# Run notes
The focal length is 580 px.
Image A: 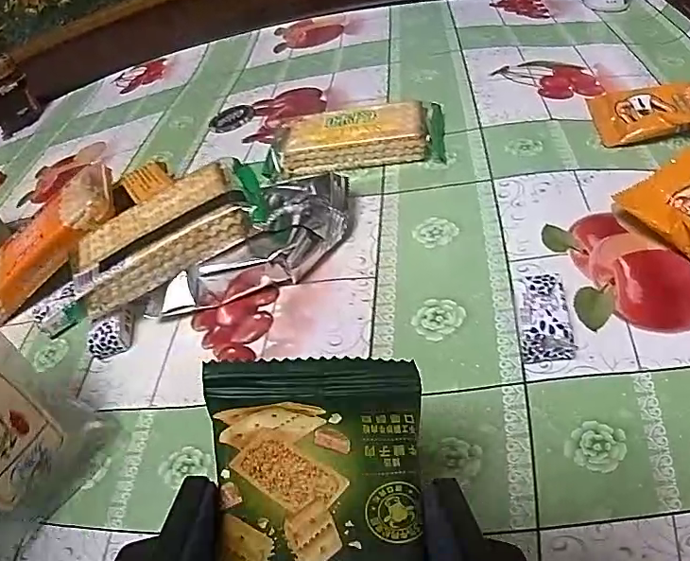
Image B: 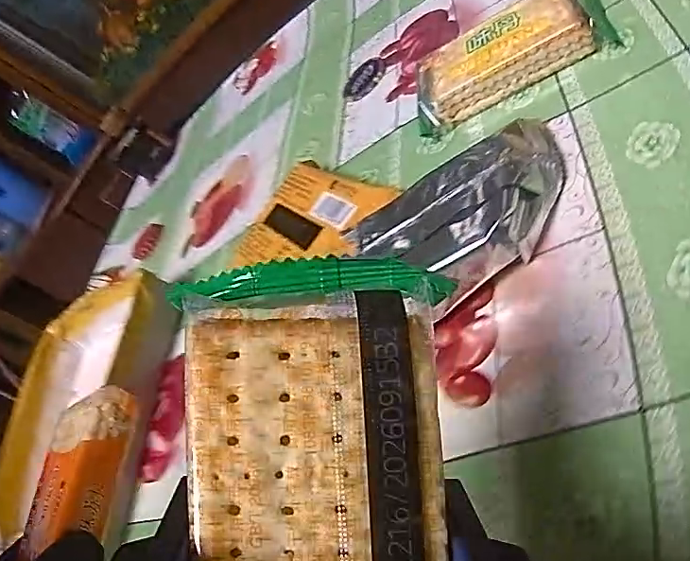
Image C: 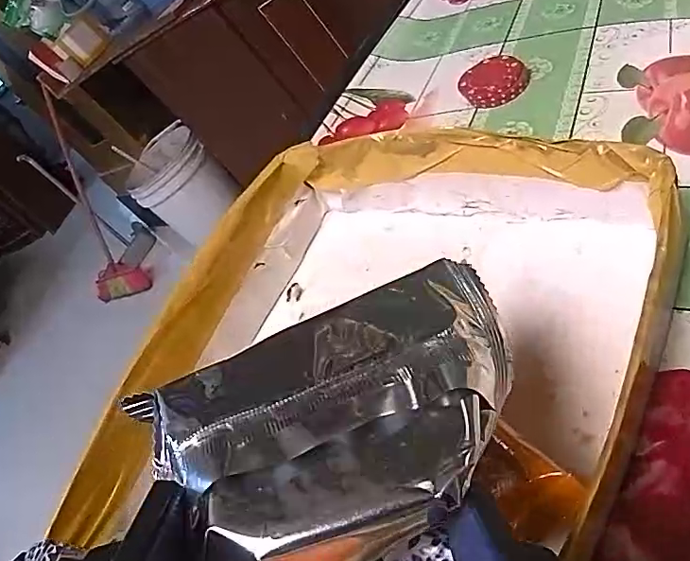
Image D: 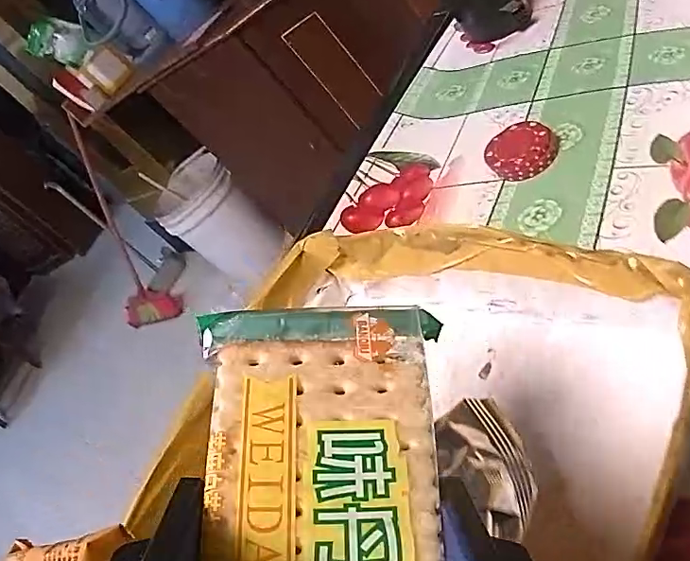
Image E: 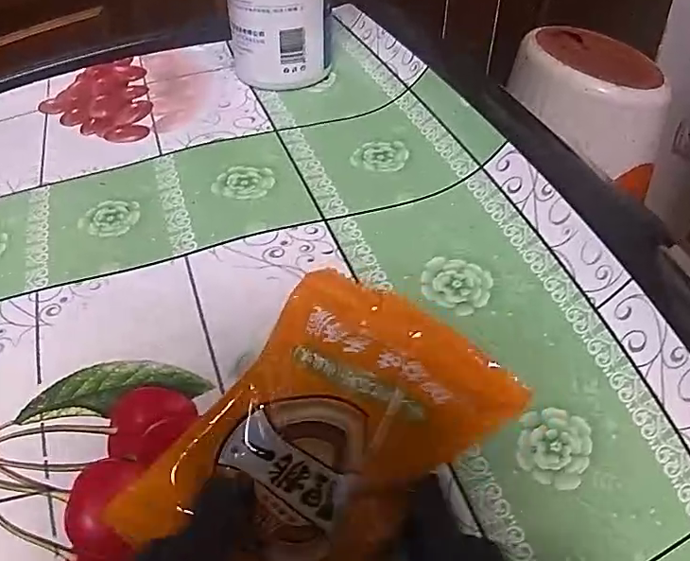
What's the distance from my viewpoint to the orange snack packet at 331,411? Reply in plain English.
0.11 metres from the camera.
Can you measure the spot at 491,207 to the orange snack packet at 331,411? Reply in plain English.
It's about 0.12 metres.
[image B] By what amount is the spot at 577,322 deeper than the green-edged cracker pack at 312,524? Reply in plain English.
The spot at 577,322 sits 0.08 metres further back.
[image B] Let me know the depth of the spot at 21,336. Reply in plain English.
Close to 2.13 metres.
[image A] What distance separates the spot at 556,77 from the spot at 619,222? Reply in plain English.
The distance is about 0.18 metres.
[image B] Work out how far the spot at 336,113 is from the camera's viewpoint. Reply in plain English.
The spot at 336,113 sits about 0.39 metres away.
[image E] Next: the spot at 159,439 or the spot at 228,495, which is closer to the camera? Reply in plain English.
The spot at 228,495 is closest.
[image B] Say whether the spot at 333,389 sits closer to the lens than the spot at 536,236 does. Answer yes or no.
yes
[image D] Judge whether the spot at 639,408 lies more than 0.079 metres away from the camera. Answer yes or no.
yes
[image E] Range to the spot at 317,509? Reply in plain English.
Around 0.11 metres.
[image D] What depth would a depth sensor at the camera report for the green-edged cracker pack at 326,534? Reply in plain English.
I'd estimate 0.10 metres.
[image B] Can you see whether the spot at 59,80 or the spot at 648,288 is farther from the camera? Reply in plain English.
The spot at 59,80 is further away.
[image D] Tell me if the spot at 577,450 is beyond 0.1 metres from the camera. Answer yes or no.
yes
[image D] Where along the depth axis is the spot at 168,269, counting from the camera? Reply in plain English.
It's about 2.36 metres away.
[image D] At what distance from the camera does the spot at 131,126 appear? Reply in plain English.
Close to 1.88 metres.
